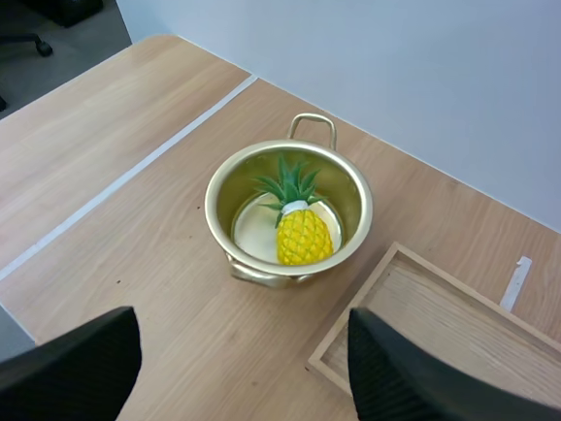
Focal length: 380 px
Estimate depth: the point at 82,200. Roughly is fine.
46 cm

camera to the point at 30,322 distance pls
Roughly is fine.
37 cm

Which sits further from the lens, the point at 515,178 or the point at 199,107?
the point at 199,107

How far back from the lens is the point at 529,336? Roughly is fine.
35 cm

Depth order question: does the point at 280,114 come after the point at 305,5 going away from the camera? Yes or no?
yes

